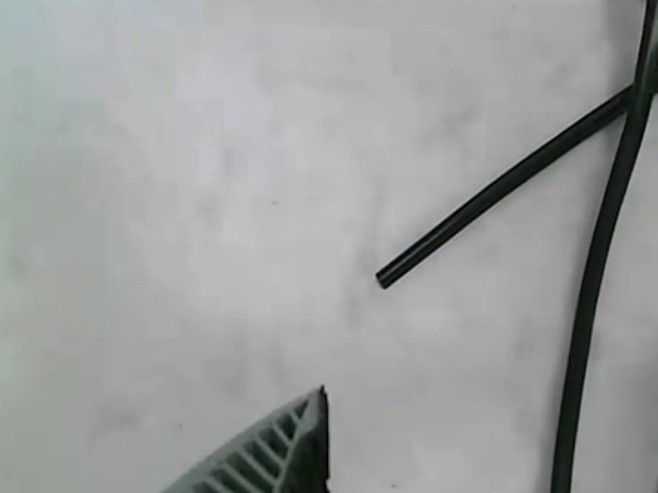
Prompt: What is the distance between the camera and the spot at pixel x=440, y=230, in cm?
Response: 14.3 centimetres

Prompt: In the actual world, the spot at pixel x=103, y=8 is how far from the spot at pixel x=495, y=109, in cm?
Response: 9.6 centimetres

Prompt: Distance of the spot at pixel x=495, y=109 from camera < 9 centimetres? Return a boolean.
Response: false

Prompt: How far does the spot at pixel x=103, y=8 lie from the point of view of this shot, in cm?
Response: 16.8 centimetres

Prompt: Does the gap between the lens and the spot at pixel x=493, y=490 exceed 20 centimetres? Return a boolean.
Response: false

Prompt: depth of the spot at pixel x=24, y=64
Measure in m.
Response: 0.170 metres

